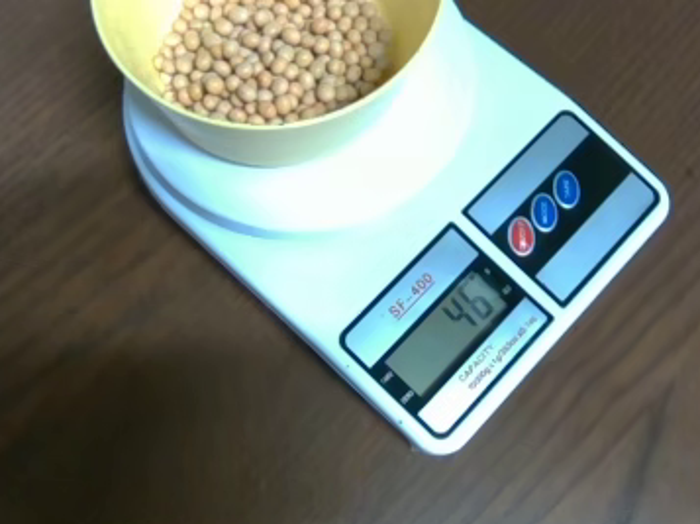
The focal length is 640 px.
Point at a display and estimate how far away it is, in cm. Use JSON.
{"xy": [469, 313], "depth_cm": 24.8}
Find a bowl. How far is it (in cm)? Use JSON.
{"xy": [312, 134], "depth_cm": 20.5}
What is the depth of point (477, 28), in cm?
30.5
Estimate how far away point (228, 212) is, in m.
0.244
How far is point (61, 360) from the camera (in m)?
0.258
